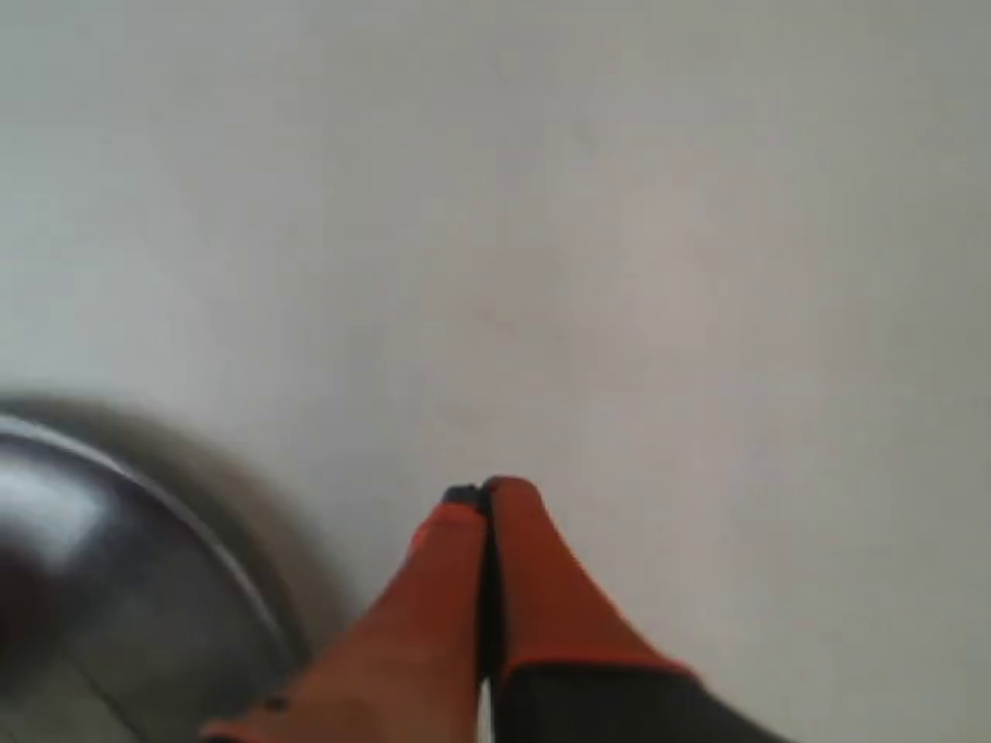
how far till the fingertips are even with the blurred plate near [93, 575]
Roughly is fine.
Approx. 13 centimeters.

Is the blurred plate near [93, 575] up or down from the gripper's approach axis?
Down.

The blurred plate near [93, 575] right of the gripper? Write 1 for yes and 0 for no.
0

